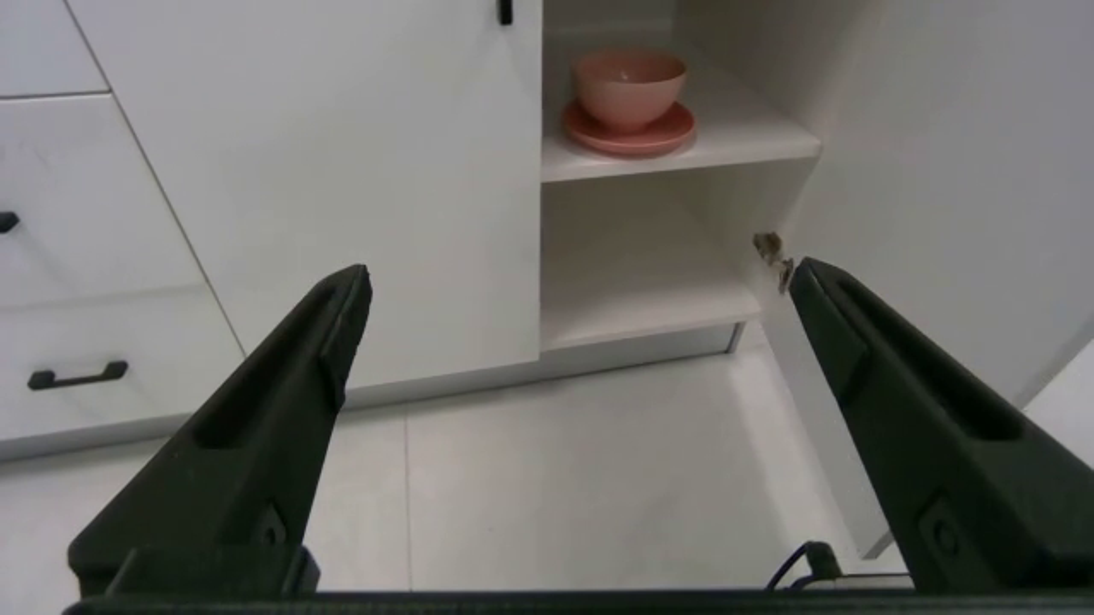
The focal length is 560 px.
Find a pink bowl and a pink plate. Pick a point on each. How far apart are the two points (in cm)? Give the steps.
Pink bowl: pixel (617, 67), depth ≈ 75.9 cm
Pink plate: pixel (667, 134), depth ≈ 69.7 cm
Offset across the image ≈ 12.4 cm
Depth offset = 75.9 - 69.7 = 6.2 cm
Straight-line distance = √(offset across the image² + depth offset²) = √(12.4² + 6.2²) = 13.9 cm
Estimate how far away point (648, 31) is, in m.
1.047
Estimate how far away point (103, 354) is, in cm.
67.5
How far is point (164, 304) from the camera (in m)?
0.645
